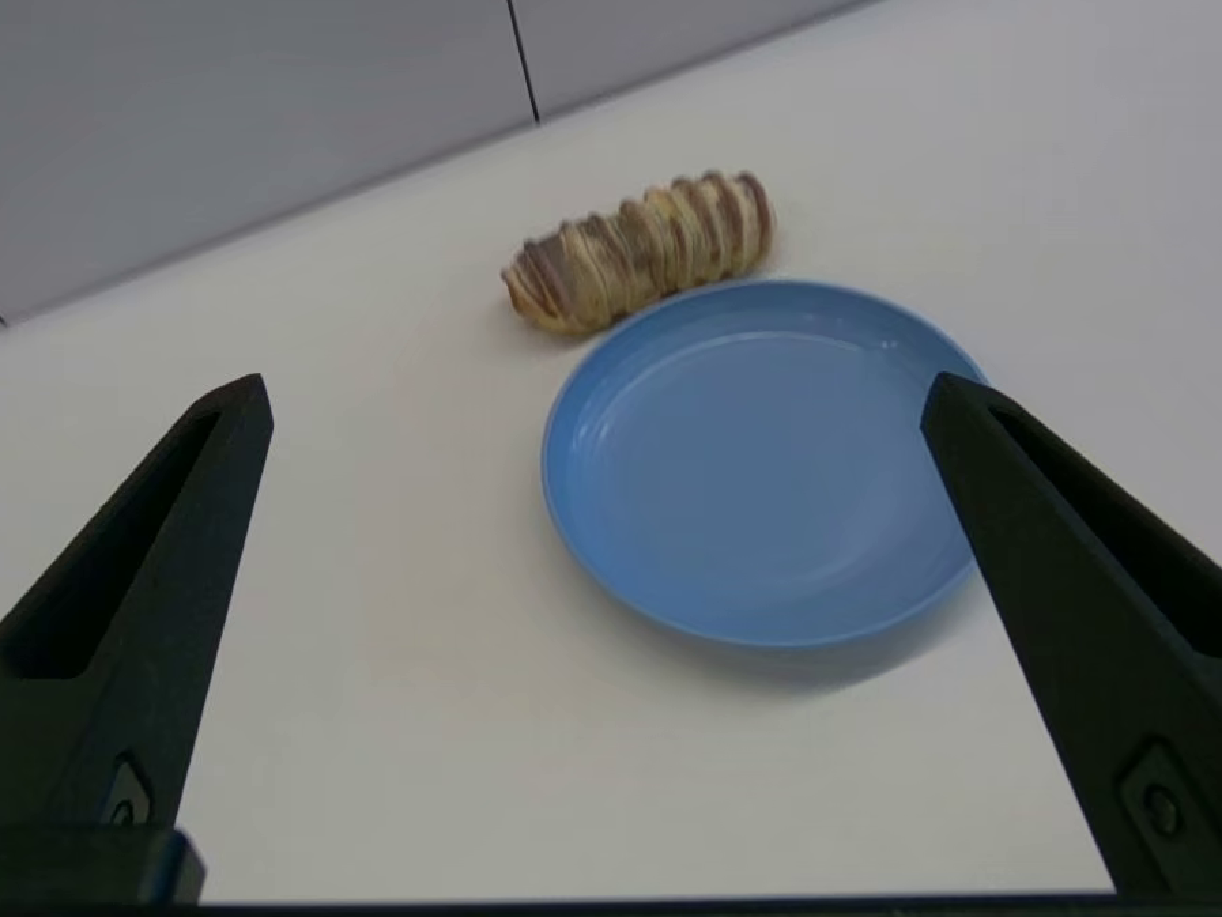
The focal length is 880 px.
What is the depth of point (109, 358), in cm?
57.3
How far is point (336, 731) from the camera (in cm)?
37.6
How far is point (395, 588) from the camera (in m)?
0.415
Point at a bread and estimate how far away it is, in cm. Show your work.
Position in the image: (640, 252)
Endpoints: (511, 305), (771, 203)
Size in the image = sqrt((771 - 511)^2 + (305 - 203)^2) = 279 px
True size ≈ 15.1 cm
Distance = focal length * true size / size in the image = 880 * 15.1 / 279 = 47.6 cm
